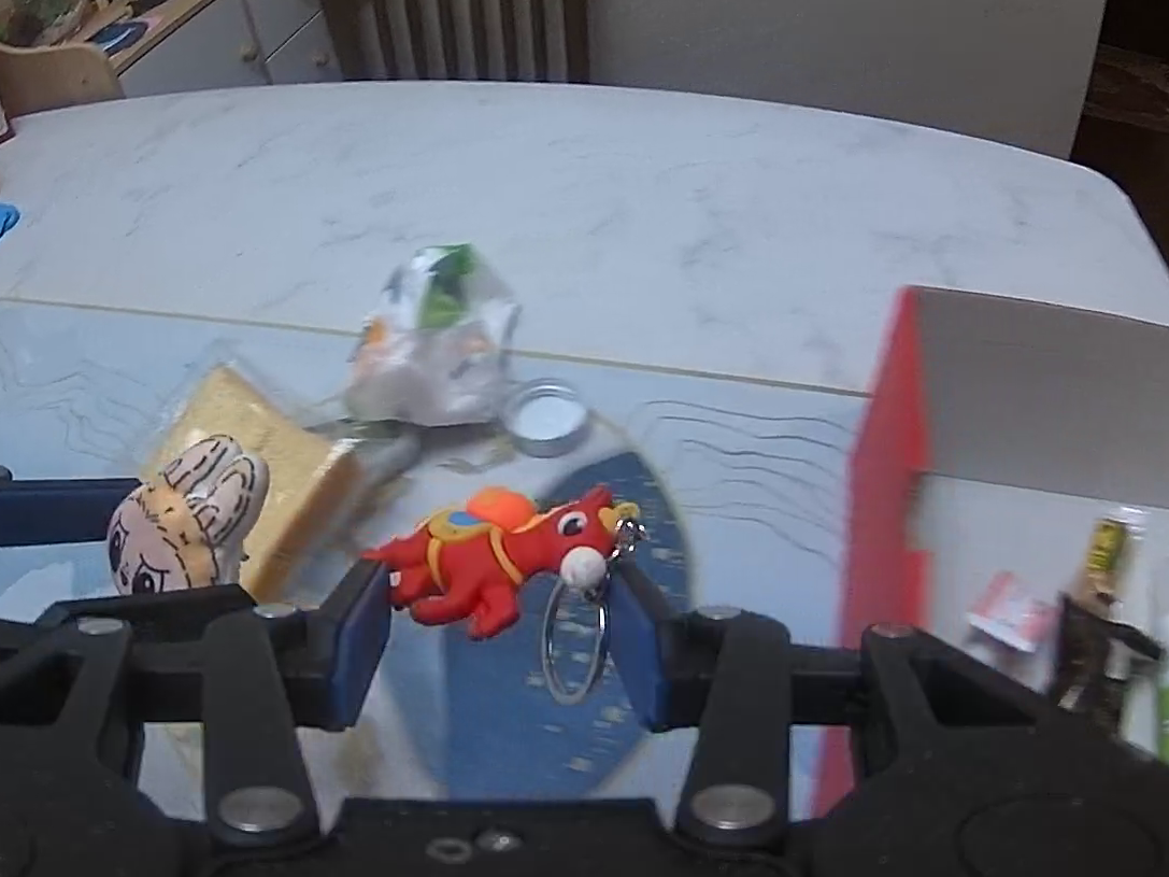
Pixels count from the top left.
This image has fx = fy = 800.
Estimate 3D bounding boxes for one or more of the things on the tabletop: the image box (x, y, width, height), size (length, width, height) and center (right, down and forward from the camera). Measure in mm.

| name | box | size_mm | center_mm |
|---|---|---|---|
| crumpled plastic bag | [344, 244, 175, 182] | [111, 62, 66] | [-67, -51, 383] |

